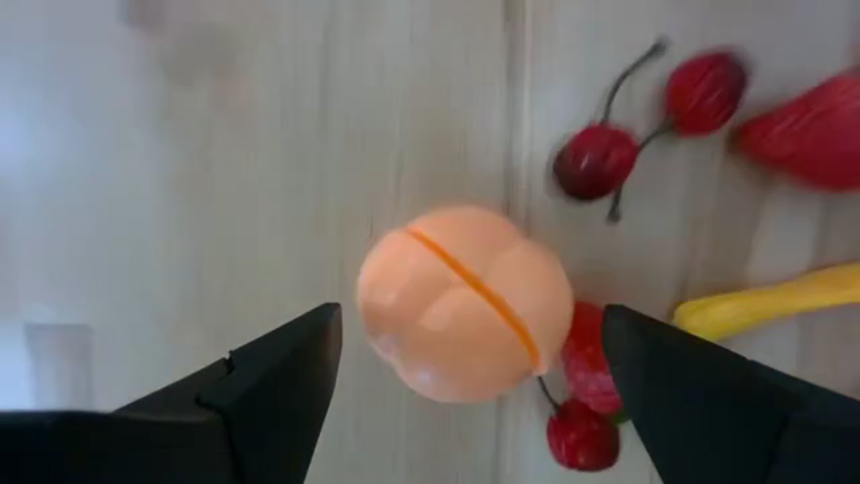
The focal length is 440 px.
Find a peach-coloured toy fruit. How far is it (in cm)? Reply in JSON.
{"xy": [464, 303], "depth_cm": 10.0}
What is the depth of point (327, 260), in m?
0.14
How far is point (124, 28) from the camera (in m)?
0.13
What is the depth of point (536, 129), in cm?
13.5
